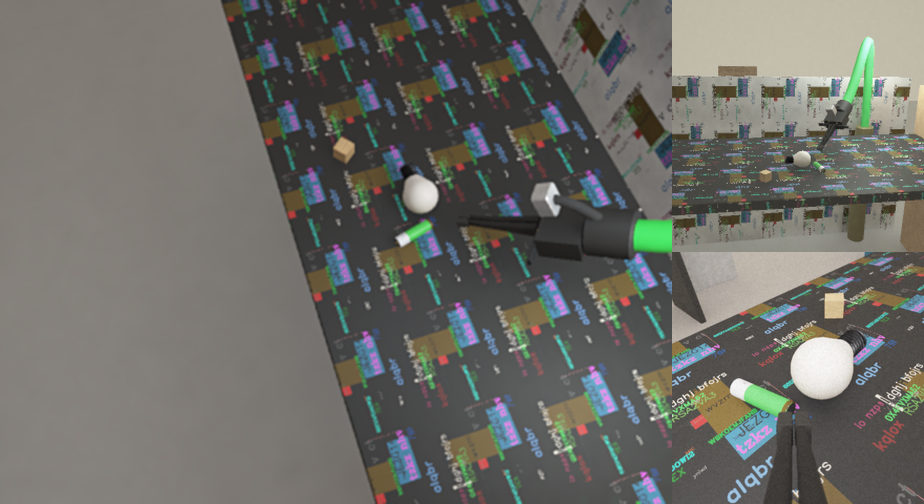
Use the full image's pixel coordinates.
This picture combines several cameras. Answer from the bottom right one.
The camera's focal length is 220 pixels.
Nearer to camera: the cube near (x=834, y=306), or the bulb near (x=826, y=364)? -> The bulb.
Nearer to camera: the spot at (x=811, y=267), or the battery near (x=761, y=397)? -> The battery near (x=761, y=397).
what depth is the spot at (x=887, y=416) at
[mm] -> 197 mm.
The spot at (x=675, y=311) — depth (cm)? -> 183.9 cm.
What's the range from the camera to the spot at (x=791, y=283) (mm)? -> 2089 mm.
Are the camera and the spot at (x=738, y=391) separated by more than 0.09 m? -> Yes.
